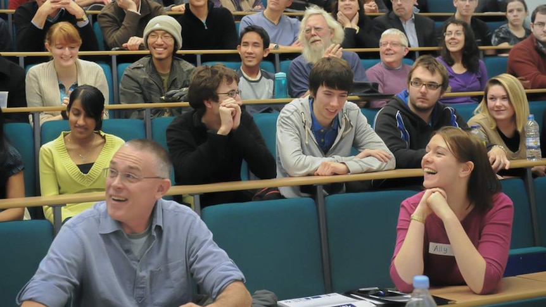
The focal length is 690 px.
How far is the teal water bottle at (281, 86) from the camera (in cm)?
410.2
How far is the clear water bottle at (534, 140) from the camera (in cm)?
339.5
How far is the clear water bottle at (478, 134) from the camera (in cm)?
338.9
